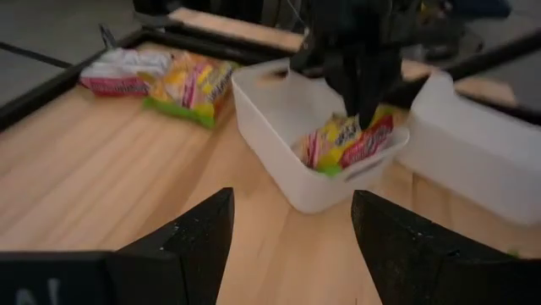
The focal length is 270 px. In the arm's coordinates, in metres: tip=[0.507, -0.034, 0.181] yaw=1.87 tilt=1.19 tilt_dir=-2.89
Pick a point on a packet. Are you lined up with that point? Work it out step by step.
Packet: at (351, 140)
Where the gripper would land if lowered vertically: below the picture
Gap right in the picture ~ 0.084 m
Gap up in the picture ~ 0.159 m
Picture right, in the arm's axes = (cos(yaw), sin(yaw)) = (cos(1.87), sin(1.87)) = (-0.295, 0.956)
Picture up, in the arm's axes = (-sin(yaw), cos(yaw)) = (-0.956, -0.295)
Move = gap right * picture right + gap up * picture up = 0.084 * (-0.295, 0.956) + 0.159 * (-0.956, -0.295) = (-0.177, 0.033) m
Target = tip + move = (0.507, -0.034) + (-0.177, 0.033) = (0.330, -0.001) m
Distance to move = sqrt((-0.177)**2 + 0.033**2) = 0.180 m
Lined up (within 0.02 m)? 0.180 >= 0.02, so no
